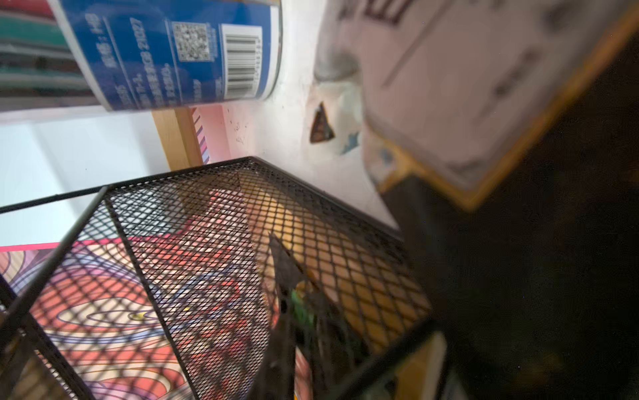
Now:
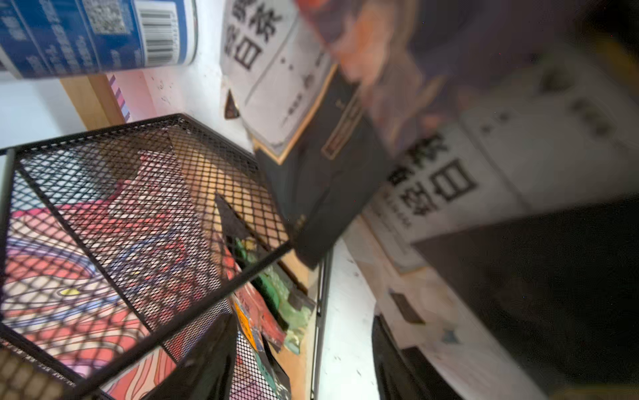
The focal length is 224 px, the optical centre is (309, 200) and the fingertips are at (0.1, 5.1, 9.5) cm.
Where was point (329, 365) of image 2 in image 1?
out of view
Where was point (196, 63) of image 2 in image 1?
[274, 95]
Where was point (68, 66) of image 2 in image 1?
[152, 97]
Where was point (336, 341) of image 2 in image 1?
out of view
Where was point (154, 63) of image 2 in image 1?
[233, 95]
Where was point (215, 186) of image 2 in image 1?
[275, 225]
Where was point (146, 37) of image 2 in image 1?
[229, 65]
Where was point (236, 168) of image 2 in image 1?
[305, 208]
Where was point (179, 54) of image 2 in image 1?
[258, 85]
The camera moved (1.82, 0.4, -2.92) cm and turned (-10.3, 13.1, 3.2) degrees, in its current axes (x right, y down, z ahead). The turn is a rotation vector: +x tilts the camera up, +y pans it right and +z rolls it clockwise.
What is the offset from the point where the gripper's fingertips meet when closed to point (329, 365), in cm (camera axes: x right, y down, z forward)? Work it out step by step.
Same point in image 1: out of view, so can't triangulate
Depth ≈ 16.3 cm
Right of the camera ≈ 1.5 cm
Down from the camera ≈ 11.2 cm
From the fingertips = (right, down, depth) - fingertips = (1.5, 11.2, 16.3) - (0.1, 5.1, 9.5) = (1.4, 6.1, 6.8) cm
Is that point where the fingertips would close? no
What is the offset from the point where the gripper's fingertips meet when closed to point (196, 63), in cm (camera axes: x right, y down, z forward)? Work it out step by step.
Same point in image 1: (274, 95)
Lens distortion: small, but non-square pixels can throw off triangulation
Depth ≈ 13.2 cm
Right of the camera ≈ -6.7 cm
Down from the camera ≈ -7.5 cm
From the fingertips = (right, down, depth) - fingertips = (-6.7, -7.5, 13.2) - (0.1, 5.1, 9.5) = (-6.8, -12.6, 3.7) cm
Is that point where the fingertips would close? no
